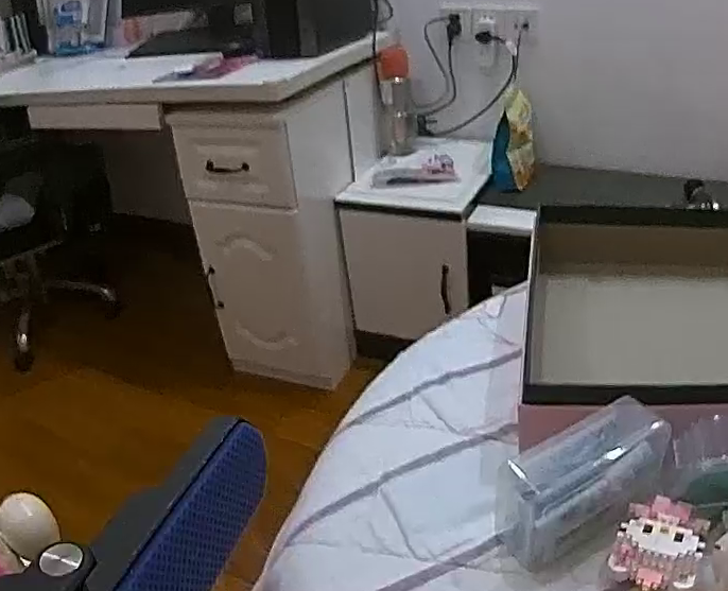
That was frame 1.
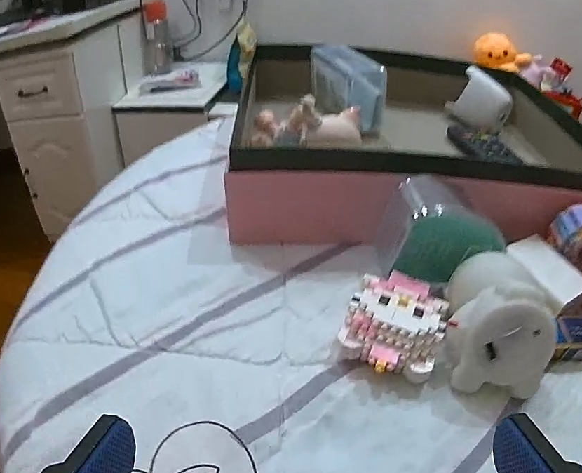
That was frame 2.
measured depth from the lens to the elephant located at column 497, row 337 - 0.15 metres.
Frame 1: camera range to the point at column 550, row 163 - 1.55 metres.
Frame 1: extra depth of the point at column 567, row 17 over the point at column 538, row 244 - 0.84 metres.
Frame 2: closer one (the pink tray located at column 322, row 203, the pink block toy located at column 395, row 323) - The pink block toy.
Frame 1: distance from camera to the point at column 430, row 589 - 0.29 metres.
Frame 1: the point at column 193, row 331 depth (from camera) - 1.82 metres.
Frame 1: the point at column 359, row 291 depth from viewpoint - 1.54 metres.
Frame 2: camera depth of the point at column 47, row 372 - 0.17 metres.
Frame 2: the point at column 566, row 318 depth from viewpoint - 0.19 metres.
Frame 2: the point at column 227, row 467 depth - 0.14 metres.
